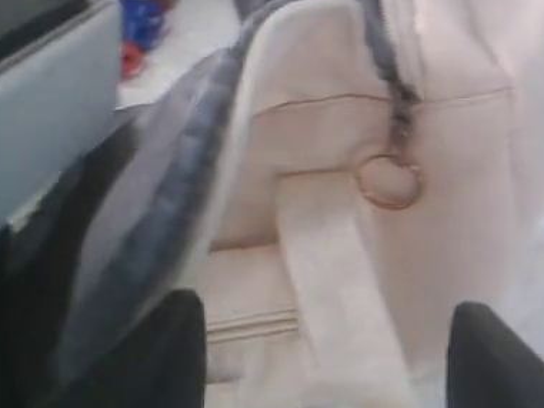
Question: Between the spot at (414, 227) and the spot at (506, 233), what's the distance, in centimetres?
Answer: ~3.9 centimetres.

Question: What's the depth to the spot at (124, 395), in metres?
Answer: ~0.085 metres.

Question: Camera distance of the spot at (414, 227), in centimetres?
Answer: ~30.0 centimetres.

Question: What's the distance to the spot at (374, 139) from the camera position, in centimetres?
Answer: ~28.8 centimetres.

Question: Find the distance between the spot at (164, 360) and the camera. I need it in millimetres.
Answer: ~95 millimetres.

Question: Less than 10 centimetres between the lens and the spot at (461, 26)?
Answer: No.

